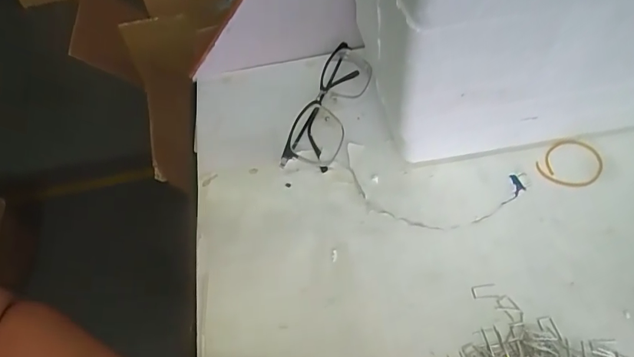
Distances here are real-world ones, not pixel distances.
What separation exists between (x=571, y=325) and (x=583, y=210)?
0.297ft

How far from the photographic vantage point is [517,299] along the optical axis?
11.33 inches

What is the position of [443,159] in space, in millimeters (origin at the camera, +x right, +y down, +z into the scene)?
(99, -15, 356)

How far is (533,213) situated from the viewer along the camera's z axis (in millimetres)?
324

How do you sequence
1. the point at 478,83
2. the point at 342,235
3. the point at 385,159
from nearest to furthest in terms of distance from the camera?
the point at 478,83, the point at 342,235, the point at 385,159

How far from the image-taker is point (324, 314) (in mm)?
292

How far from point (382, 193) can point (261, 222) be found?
0.094 m

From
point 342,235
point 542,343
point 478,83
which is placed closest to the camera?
point 542,343

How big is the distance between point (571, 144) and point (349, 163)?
177 mm

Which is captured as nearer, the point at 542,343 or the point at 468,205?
the point at 542,343

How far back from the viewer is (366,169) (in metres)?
0.366

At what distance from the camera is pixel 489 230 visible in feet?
1.050

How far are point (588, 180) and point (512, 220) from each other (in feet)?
0.237

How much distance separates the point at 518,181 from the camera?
1.124 ft

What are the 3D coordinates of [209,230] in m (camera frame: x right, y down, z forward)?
(-0.079, 0.038, 0.335)

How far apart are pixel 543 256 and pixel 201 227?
0.238 meters

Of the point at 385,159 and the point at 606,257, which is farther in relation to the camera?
the point at 385,159

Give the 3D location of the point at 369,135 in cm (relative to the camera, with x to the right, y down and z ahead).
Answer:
(4.7, -3.9, 40.7)

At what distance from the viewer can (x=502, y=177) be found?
0.347 m

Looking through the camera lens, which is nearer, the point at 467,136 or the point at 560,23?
the point at 560,23

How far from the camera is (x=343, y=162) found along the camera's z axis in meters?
0.369

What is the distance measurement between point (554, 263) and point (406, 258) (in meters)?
0.096

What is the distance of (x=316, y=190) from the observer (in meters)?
0.356
